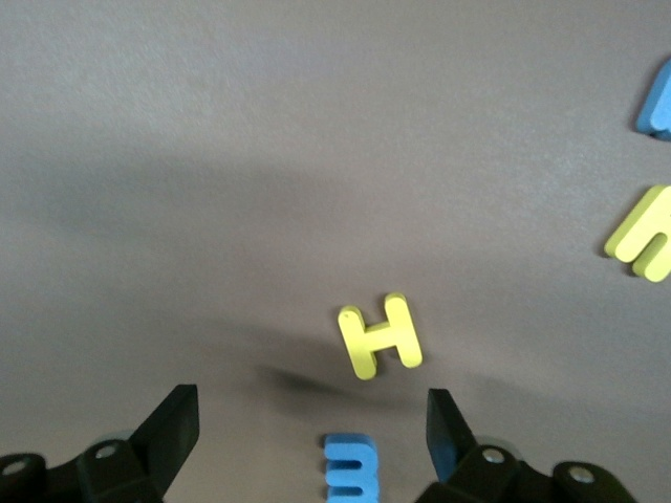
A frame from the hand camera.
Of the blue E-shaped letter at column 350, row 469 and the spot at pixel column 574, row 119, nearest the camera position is the spot at pixel column 574, row 119.
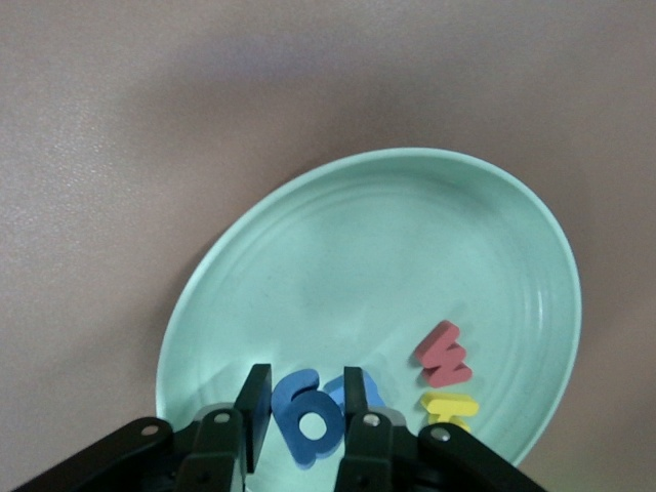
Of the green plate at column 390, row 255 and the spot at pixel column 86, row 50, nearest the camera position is the spot at pixel column 86, row 50.
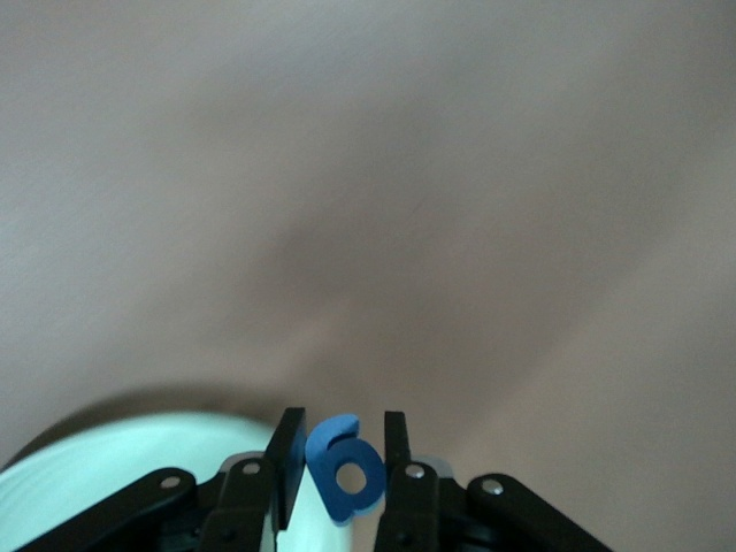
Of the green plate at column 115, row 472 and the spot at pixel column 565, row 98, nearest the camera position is the green plate at column 115, row 472.
